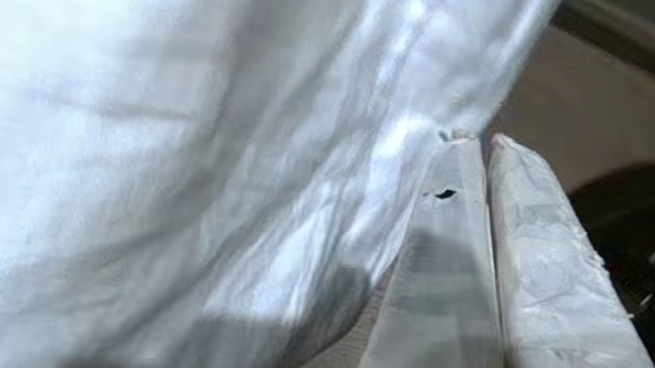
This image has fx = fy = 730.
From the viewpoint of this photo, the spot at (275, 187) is 22.0 cm away.
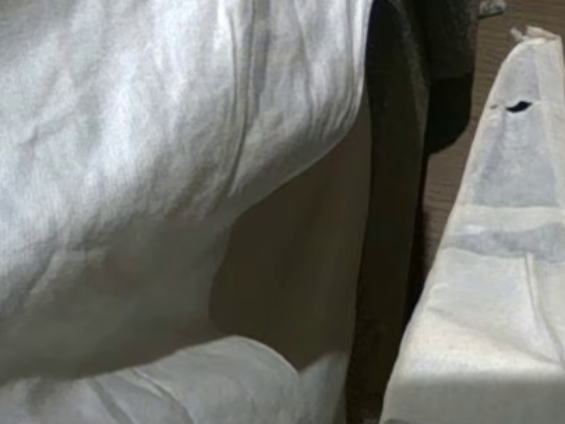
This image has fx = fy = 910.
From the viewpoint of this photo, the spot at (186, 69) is 18.6 cm away.
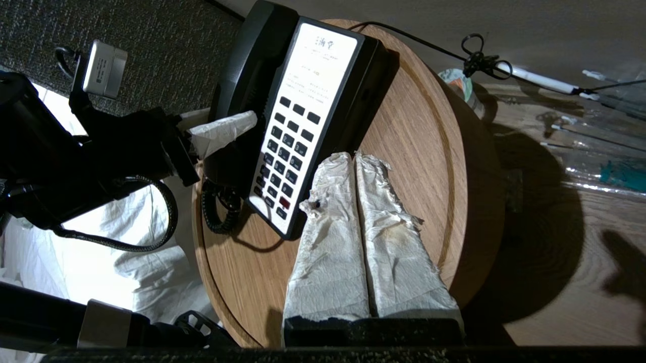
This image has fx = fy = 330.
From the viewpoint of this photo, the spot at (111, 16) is 49.4 cm away.
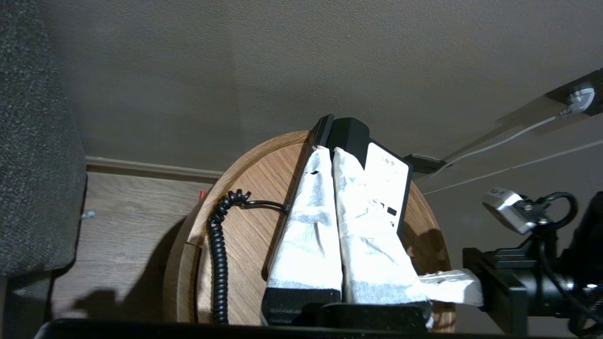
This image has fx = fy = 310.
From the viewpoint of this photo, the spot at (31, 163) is 32.6 cm away.
